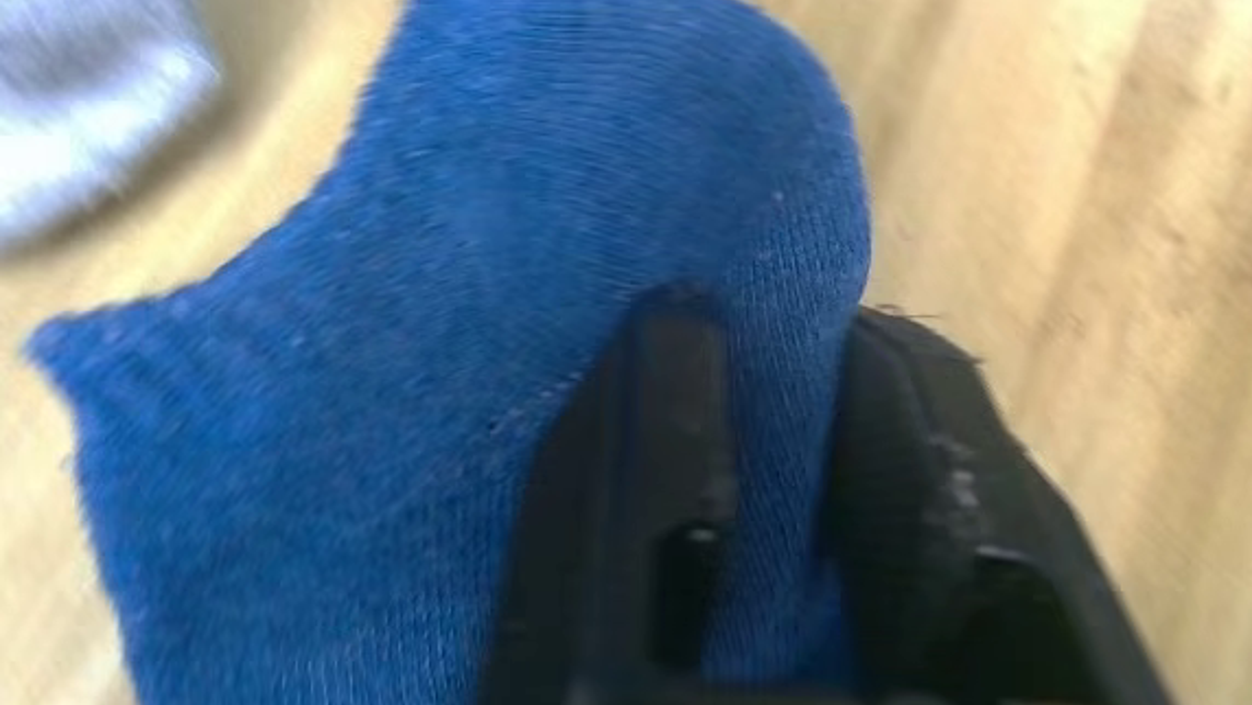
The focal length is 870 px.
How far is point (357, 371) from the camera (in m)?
0.10
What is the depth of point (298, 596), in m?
0.09
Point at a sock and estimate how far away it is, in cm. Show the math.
Location: (314, 423)
Opposite edges: (81, 491), (865, 264)
Apparent size = √((865 − 81)² + (491 − 264)²) = 816 px
Physical size ≈ 8.5 cm
Depth = focal length × physical size / apparent size = 870 × 8.5 / 816 = 9.1 cm
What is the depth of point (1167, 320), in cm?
15.4
